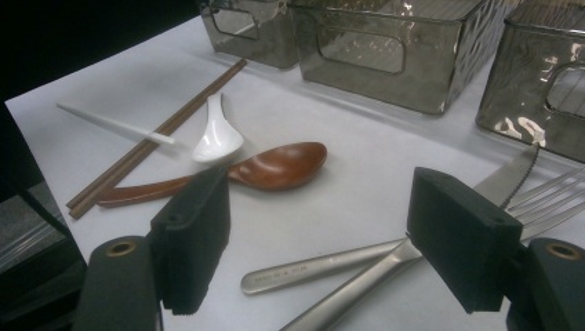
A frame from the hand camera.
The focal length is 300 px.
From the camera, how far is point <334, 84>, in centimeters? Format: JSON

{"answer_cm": 29.3}

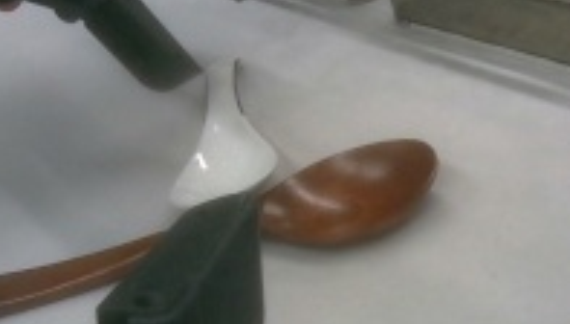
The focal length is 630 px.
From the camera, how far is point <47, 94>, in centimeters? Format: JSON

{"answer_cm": 37.6}

